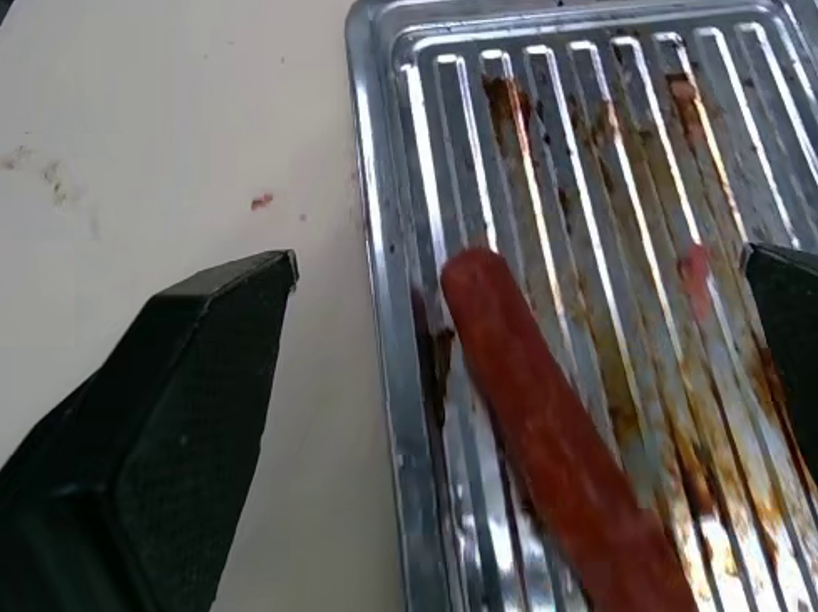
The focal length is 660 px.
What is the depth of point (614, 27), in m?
0.194
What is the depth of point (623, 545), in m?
0.123
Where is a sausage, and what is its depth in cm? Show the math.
Pixel: (613, 540)
Endpoints: (516, 469), (592, 424)
Span in pixels = sqrt((592 - 516)^2 + (469 - 424)^2) = 88 px
Physical span ≈ 1.8 cm
Distance from the camera = focal length * physical span / span in pixels = 660 * 1.8 / 88 = 13.5 cm
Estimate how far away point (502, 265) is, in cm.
15.1
